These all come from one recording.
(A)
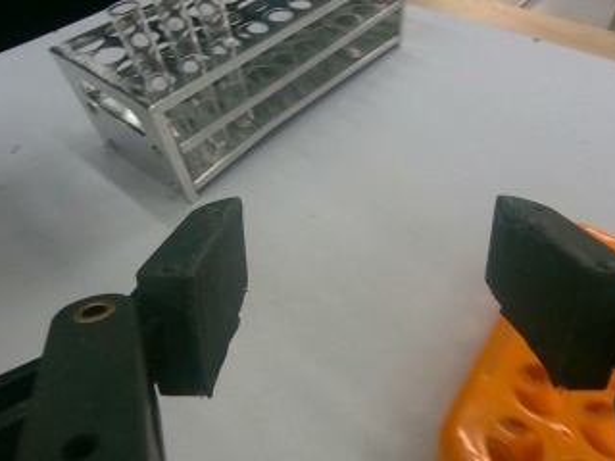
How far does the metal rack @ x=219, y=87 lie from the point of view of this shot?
About 25.5 cm
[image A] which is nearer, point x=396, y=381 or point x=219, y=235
Point x=219, y=235
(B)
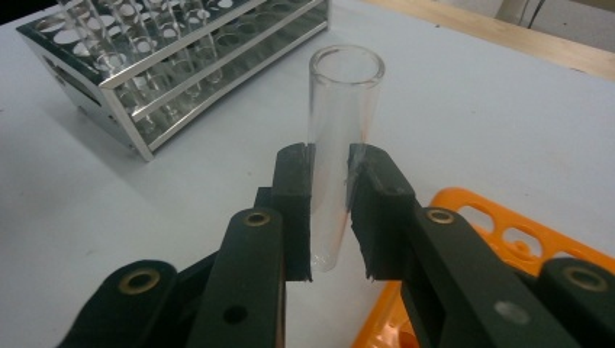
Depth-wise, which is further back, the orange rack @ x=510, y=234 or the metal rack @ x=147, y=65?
The metal rack
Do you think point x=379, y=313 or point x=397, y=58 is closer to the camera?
Point x=379, y=313
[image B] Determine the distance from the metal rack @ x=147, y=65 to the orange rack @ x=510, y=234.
About 23.0 cm
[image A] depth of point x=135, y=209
About 27.3 cm
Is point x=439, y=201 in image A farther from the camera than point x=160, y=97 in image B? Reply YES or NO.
YES
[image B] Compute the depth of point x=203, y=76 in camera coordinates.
About 24.2 cm
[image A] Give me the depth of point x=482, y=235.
About 23.7 cm
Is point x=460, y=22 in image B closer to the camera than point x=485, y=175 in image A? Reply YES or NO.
NO
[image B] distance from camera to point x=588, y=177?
About 23.0 cm
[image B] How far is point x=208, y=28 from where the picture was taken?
About 22.4 cm
